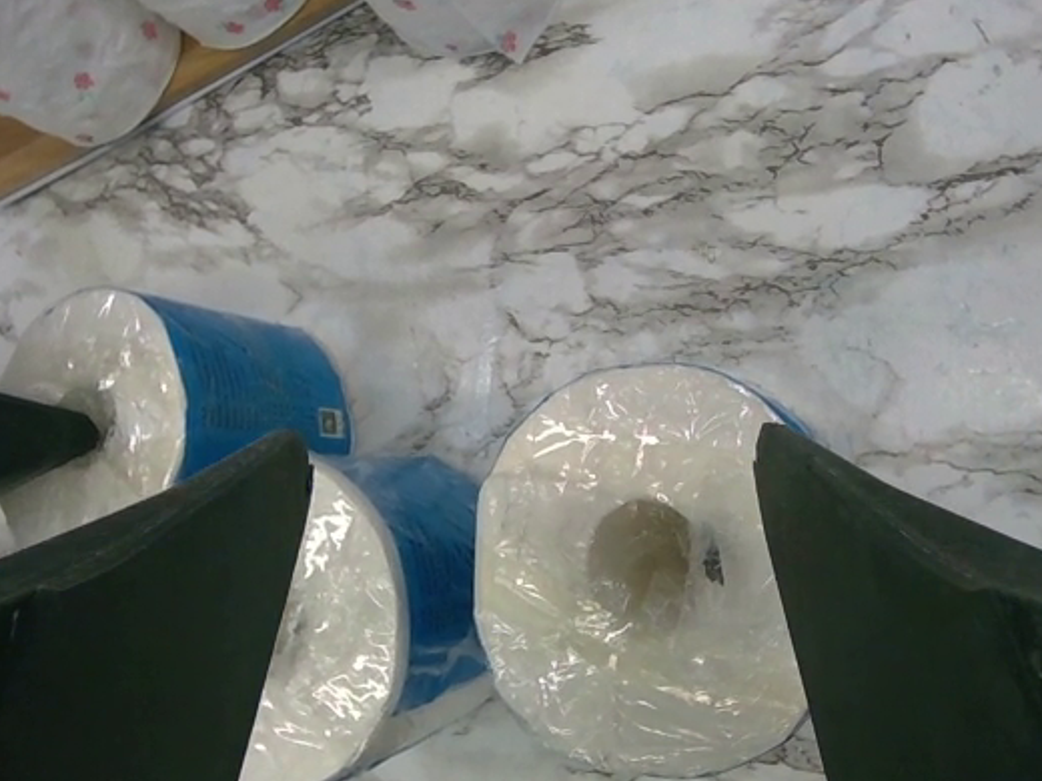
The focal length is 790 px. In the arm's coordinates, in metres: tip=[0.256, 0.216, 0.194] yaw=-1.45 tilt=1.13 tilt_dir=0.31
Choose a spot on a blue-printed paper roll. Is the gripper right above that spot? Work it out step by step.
Blue-printed paper roll: at (179, 381)
Going straight down, the gripper lands at: (643, 470)
Gap right in the image ≈ -0.174 m
Gap up in the image ≈ 0.038 m
Image right, in the arm's axes = (cos(yaw), sin(yaw)) = (cos(-1.45), sin(-1.45)) = (0.121, -0.993)
Image up, in the arm's axes = (-sin(yaw), cos(yaw)) = (0.993, 0.121)
Move = gap right × image right + gap up × image up = -0.174 × (0.121, -0.993) + 0.038 × (0.993, 0.121) = (0.017, 0.177) m
New position = tip + move = (0.256, 0.216) + (0.017, 0.177) = (0.273, 0.393) m
Length of the move = √(0.017² + 0.177²) = 0.178 m
Lined up (within 0.02 m)? 0.178 ≥ 0.02, so no
